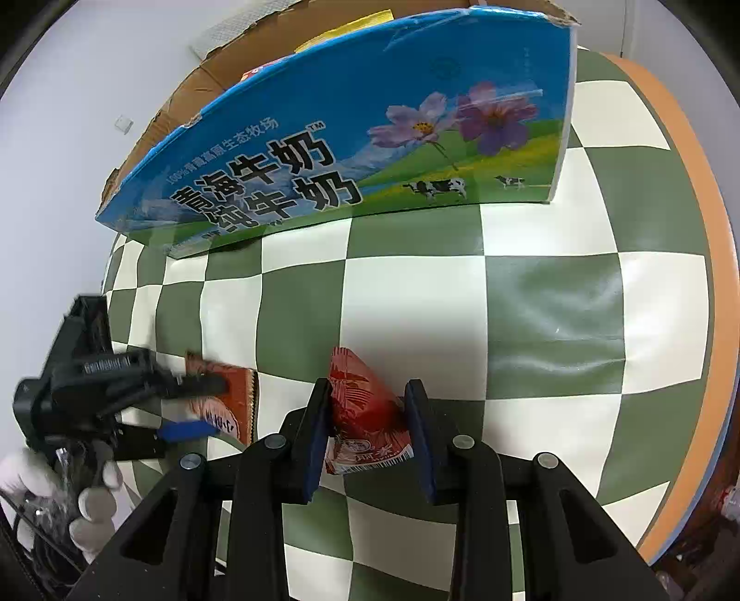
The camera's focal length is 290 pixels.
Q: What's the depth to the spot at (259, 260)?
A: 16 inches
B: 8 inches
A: B
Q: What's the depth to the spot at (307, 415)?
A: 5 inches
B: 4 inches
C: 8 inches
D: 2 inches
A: B
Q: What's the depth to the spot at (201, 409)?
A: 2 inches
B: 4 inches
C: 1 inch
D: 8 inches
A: D
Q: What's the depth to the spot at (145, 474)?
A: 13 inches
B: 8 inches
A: B
